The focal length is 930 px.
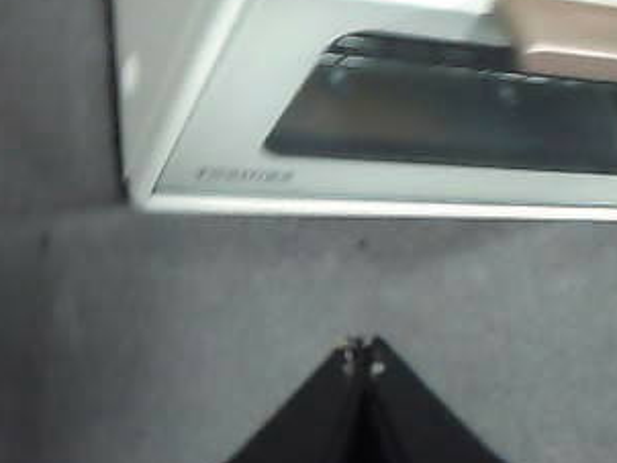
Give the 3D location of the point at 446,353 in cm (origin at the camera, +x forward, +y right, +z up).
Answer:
(43.5, 6.5, -5.8)

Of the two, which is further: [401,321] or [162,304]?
[401,321]

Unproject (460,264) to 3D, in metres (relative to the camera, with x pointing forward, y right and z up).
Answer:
(0.461, 0.076, -0.016)

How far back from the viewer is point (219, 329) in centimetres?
40.1

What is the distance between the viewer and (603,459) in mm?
441

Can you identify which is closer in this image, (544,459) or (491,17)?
(491,17)

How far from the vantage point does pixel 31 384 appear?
36.5cm

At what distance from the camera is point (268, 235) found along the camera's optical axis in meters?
0.429

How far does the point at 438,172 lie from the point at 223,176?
0.094 meters

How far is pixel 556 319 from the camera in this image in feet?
1.532

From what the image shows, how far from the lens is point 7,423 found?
357mm

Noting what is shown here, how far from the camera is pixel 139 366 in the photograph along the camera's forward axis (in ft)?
1.255

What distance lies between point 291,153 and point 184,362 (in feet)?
0.321

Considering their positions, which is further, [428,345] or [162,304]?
[428,345]

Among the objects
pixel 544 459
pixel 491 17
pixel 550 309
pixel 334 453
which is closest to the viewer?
pixel 334 453

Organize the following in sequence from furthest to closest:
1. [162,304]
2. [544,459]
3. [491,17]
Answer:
[544,459]
[162,304]
[491,17]

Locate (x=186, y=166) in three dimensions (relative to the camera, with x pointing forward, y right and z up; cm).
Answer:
(35.8, -4.7, 2.5)

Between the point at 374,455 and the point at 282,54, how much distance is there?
20.5 cm

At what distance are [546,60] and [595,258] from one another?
9.71 inches

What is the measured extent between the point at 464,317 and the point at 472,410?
46 millimetres

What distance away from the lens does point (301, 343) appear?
0.412 m

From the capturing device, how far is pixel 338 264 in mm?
435

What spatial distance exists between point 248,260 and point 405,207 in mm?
76
